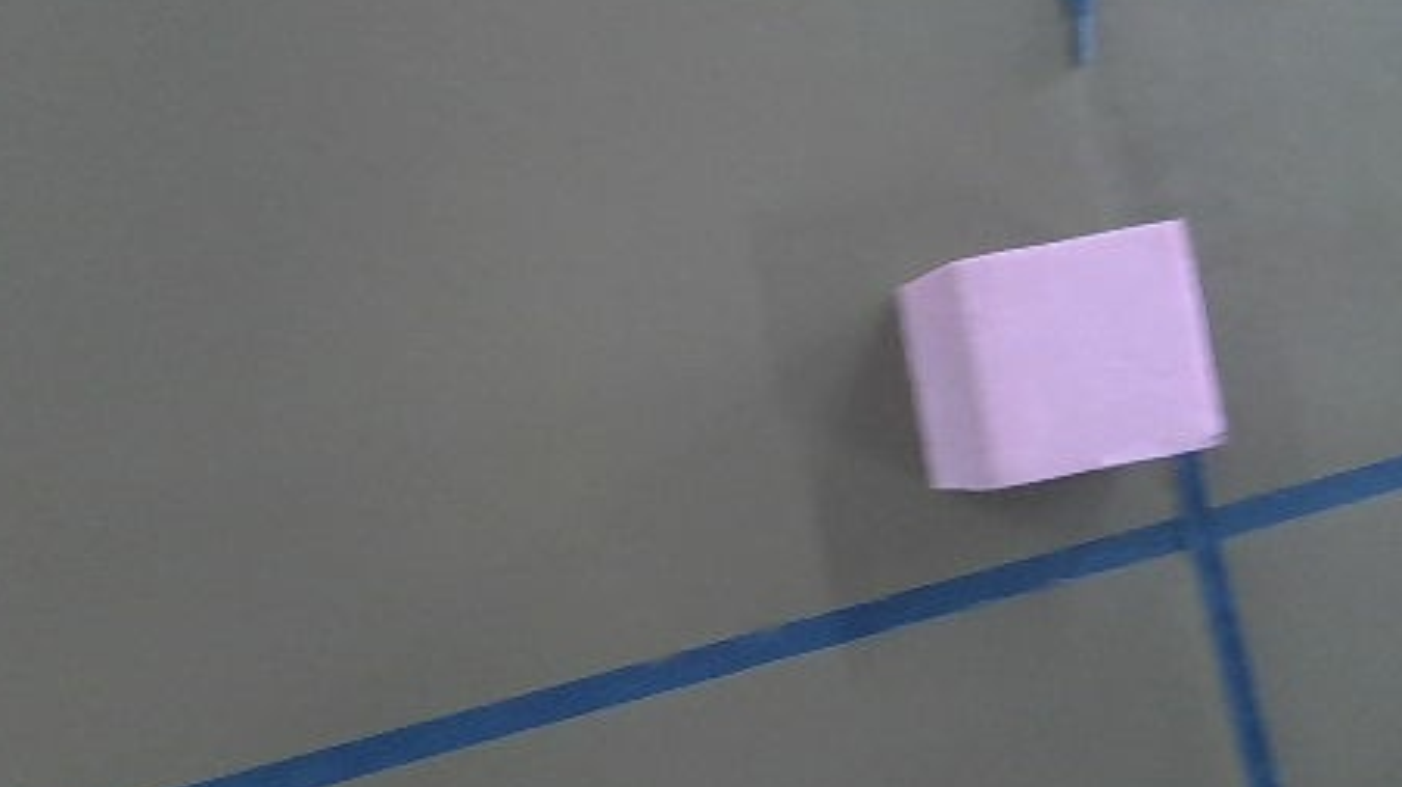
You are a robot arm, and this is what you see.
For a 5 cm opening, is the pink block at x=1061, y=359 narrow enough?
No.

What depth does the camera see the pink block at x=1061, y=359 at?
36.9 cm.

